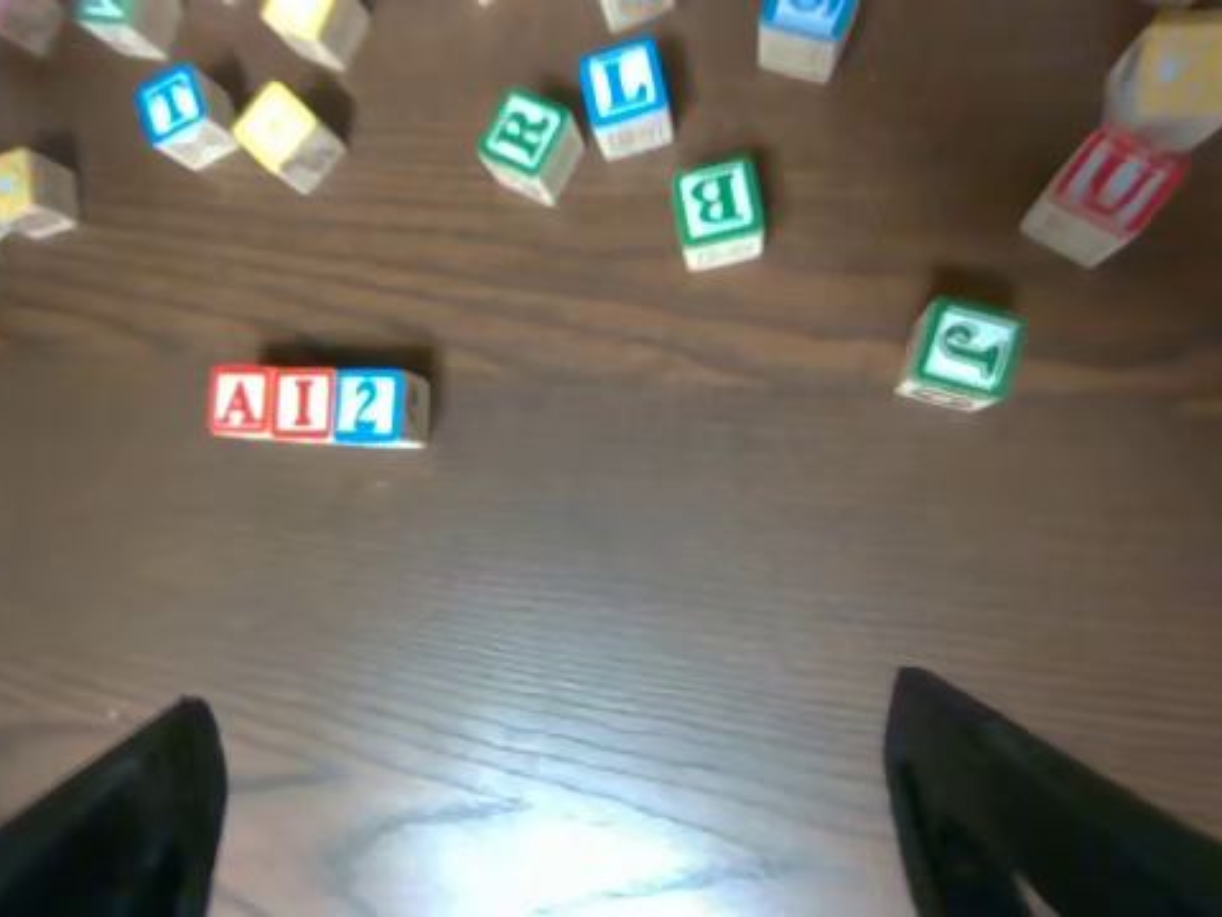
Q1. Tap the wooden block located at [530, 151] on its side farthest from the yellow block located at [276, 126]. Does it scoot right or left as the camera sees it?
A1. left

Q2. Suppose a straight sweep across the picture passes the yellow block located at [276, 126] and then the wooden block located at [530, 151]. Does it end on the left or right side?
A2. right

